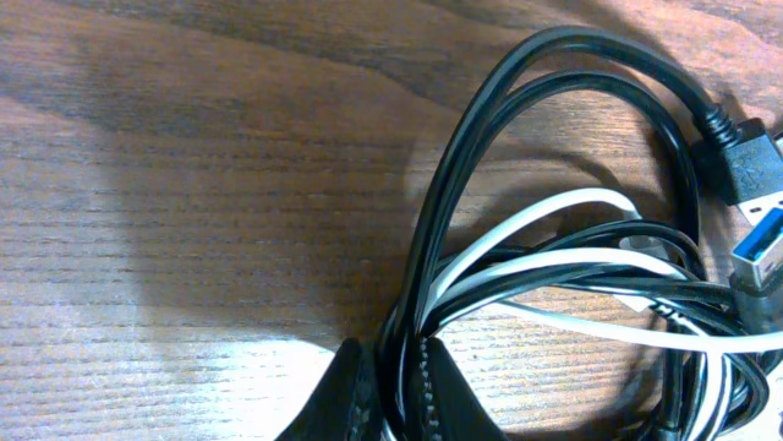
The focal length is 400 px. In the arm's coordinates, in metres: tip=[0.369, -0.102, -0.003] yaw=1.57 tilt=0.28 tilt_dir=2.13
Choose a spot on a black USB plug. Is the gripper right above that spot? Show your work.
Black USB plug: pixel (756, 255)
Going straight down, the gripper lands at: (383, 341)
Gap right in the picture ≈ 0.085 m
Gap up in the picture ≈ 0.026 m
Picture right, in the arm's axes = (cos(yaw), sin(yaw)) = (cos(1.57), sin(1.57)) = (0.001, 1.000)
Picture up, in the arm's axes = (-sin(yaw), cos(yaw)) = (-1.000, 0.001)
Move = gap right * picture right + gap up * picture up = 0.085 * (0.001, 1.000) + 0.026 * (-1.000, 0.001) = (-0.026, 0.085) m
New position = tip + move = (0.369, -0.102) + (-0.026, 0.085) = (0.343, -0.017) m
Length of the move = sqrt((-0.026)^2 + 0.085^2) = 0.089 m
Lined up (within 0.02 m)? 0.089 >= 0.02, so no
